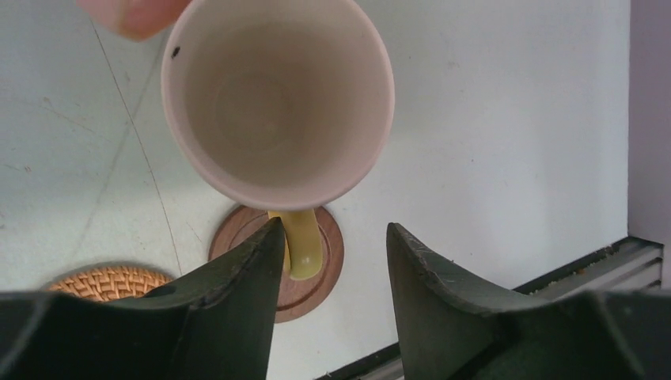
Operator: Give the depth of the yellow mug located at [278, 95] relative to the camera.
Robot: 20.0 centimeters
Operator: The spot at pixel [27, 139] or the spot at pixel [569, 252], farther from camera?
Robot: The spot at pixel [569, 252]
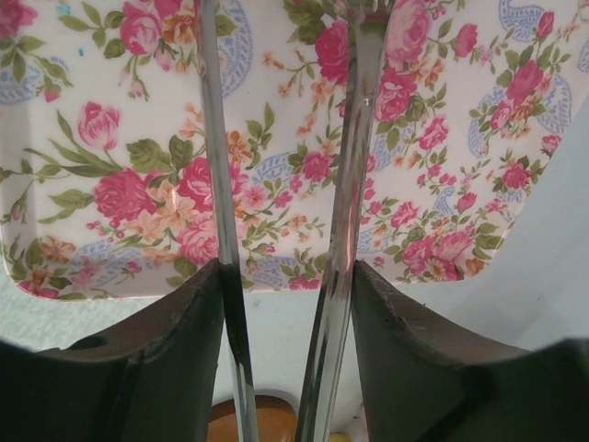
Operator: Give the depth of the spot at pixel [62, 106] relative to the camera.
Robot: 15.3 centimeters
Operator: The tray located at [134, 184] or the spot at pixel [393, 157], farther from camera?
Robot: The spot at pixel [393, 157]
